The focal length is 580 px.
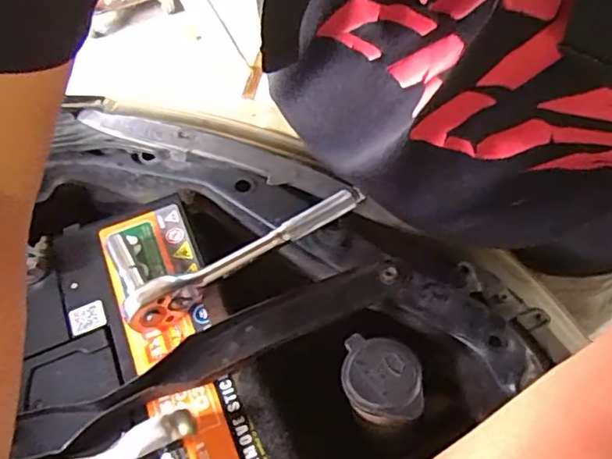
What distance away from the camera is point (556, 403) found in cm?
26.3

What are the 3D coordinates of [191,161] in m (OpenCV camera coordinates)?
(-0.095, -0.057, 0.486)

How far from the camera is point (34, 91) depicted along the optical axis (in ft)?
0.732

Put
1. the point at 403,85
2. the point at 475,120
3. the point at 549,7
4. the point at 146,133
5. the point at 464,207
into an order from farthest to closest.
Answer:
the point at 146,133, the point at 464,207, the point at 403,85, the point at 475,120, the point at 549,7

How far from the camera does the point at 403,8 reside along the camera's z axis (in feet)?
0.896

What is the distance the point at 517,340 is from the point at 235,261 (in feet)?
0.696

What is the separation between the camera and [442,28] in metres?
0.273

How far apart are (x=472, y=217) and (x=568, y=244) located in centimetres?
14.9

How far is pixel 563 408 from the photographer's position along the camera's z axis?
0.842 ft

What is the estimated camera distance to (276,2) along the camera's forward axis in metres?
0.242

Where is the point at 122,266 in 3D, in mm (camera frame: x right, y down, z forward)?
(-134, 27, 424)

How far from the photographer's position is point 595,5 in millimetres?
174

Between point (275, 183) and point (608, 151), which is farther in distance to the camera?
point (275, 183)

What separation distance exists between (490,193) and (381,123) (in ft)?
0.247

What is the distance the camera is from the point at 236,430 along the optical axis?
377mm

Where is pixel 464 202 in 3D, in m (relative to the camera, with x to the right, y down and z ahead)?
(0.097, -0.016, 0.359)

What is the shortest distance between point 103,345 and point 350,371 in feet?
0.578

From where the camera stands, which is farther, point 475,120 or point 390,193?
point 390,193

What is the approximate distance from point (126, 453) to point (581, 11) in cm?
32.5

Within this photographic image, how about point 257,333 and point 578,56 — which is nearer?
point 578,56

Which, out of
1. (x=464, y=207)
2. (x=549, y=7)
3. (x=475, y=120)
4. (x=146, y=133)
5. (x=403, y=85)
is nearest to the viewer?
(x=549, y=7)

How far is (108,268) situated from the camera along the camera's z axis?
44.4 centimetres

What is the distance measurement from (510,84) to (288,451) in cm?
25.3
